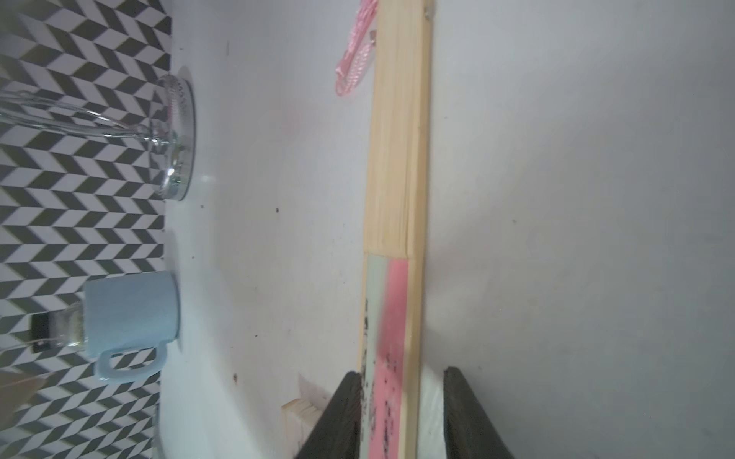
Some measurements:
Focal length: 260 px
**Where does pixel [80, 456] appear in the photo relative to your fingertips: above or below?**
Below.

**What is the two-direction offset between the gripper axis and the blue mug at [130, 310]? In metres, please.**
0.32 m left and 0.14 m down.

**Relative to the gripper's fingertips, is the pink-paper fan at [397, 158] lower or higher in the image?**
Higher.

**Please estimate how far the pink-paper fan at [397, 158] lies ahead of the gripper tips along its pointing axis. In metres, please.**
~0.04 m.

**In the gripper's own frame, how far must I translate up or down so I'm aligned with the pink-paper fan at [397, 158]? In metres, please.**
0.07 m up.

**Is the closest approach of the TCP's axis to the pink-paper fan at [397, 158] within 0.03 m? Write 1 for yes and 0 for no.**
0

